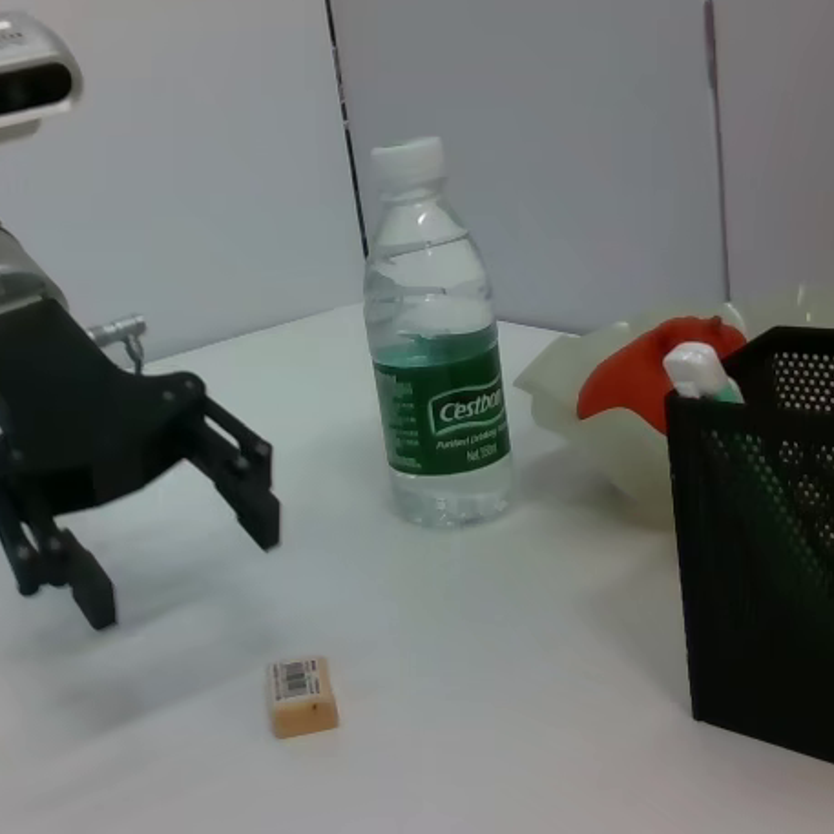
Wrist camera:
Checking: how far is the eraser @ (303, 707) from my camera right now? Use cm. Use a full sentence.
From the lens, the eraser @ (303, 707) is about 38.2 cm away.

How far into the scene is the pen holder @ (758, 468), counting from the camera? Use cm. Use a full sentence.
The distance from the camera to the pen holder @ (758, 468) is 30.8 cm.

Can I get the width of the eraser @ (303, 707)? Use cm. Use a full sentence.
For the eraser @ (303, 707), the width is 2.2 cm.

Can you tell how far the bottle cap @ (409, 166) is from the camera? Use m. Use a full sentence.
Seen from the camera, the bottle cap @ (409, 166) lies at a depth of 0.482 m.

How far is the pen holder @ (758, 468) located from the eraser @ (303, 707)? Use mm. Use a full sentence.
The real-world distance between the pen holder @ (758, 468) and the eraser @ (303, 707) is approximately 168 mm.

